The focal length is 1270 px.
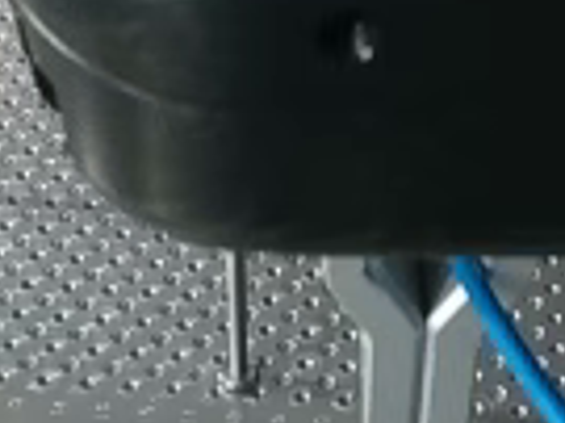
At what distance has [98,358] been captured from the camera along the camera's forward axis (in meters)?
0.60

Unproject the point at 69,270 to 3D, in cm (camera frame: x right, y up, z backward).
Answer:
(-10.7, -3.0, -64.2)

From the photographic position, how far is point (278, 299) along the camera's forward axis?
62.9 cm

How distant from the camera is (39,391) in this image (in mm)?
583

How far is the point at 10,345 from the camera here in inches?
23.78

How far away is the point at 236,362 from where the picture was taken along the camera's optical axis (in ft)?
1.90

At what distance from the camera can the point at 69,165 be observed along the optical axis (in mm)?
699

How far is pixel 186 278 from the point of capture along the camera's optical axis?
25.10 inches

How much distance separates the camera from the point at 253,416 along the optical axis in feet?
1.88

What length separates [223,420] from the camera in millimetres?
572
